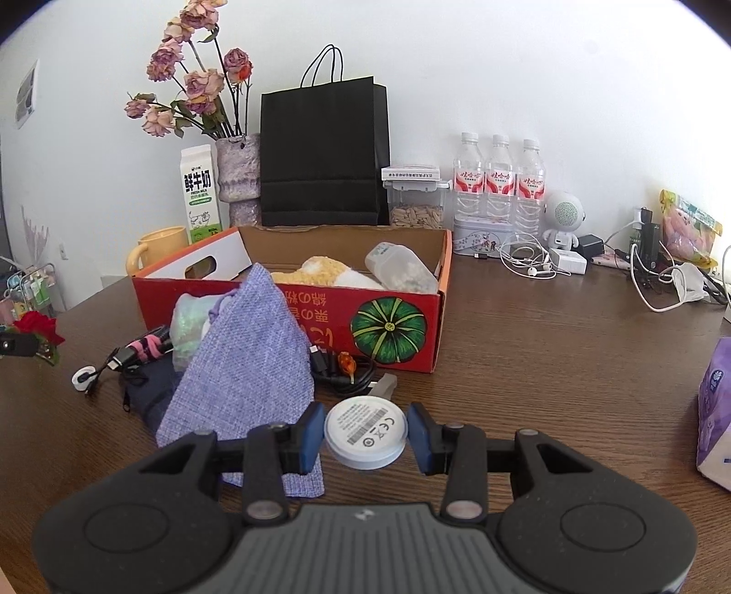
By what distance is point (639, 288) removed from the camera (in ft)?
1.53

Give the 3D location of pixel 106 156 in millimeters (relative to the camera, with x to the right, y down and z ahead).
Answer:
(-967, -647, 855)

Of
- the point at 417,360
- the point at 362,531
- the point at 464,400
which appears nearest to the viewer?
the point at 362,531

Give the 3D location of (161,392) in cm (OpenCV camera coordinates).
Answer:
(-14.9, 4.5, 21.2)

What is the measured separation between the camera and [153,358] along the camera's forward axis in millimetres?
250

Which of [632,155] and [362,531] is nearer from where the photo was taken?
[362,531]

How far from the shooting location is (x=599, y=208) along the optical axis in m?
0.57

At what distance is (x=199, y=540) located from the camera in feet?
0.14

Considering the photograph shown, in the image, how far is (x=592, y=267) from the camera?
550mm

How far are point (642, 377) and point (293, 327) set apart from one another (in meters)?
0.33

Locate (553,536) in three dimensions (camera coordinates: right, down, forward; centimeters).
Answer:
(3.2, 3.5, 4.4)

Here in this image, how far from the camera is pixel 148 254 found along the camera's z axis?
0.49 metres

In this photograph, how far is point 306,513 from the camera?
0.06 m

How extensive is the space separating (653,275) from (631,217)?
158 millimetres

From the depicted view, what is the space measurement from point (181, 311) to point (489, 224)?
509mm

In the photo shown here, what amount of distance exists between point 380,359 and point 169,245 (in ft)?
1.47

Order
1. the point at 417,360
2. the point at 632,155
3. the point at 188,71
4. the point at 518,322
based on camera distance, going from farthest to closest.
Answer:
the point at 188,71 > the point at 632,155 > the point at 518,322 > the point at 417,360

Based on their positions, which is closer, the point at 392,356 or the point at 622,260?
the point at 392,356

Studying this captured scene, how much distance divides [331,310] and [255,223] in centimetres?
54.6

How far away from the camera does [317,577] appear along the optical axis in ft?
0.13

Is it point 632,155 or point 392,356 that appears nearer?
point 392,356

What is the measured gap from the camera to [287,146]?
60.2 cm

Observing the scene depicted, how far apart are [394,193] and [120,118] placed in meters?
1.05
